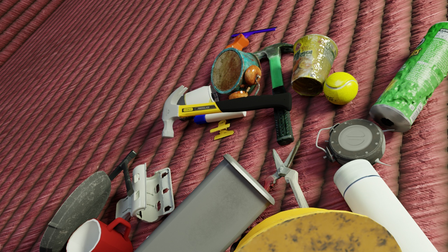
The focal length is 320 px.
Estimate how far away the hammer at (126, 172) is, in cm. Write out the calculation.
Edge pixels: (136, 152), (111, 181)
True size across the line of sight ≈ 8.3 cm
Size in the image = √((136 - 111)² + (181 - 152)²) = 38 px
Distance = focal length · true size / size in the image = 320 · 8.3 / 38 = 69.9 cm
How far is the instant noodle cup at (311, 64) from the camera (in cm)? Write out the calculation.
Edge pixels: (314, 33), (314, 96)
True size across the line of sight ≈ 13.7 cm
Size in the image = 96 - 33 = 63 px
Distance = focal length · true size / size in the image = 320 · 13.7 / 63 = 69.6 cm
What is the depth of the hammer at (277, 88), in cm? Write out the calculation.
Edge pixels: (266, 46), (291, 142)
True size across the line of sight ≈ 23.3 cm
Size in the image = √((291 - 266)² + (142 - 46)²) = 99 px
Distance = focal length · true size / size in the image = 320 · 23.3 / 99 = 75.3 cm
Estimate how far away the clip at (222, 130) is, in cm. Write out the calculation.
Edge pixels: (210, 132), (229, 123)
True size across the line of sight ≈ 4.9 cm
Size in the image = √((229 - 210)² + (132 - 123)²) = 21 px
Distance = focal length · true size / size in the image = 320 · 4.9 / 21 = 74.7 cm
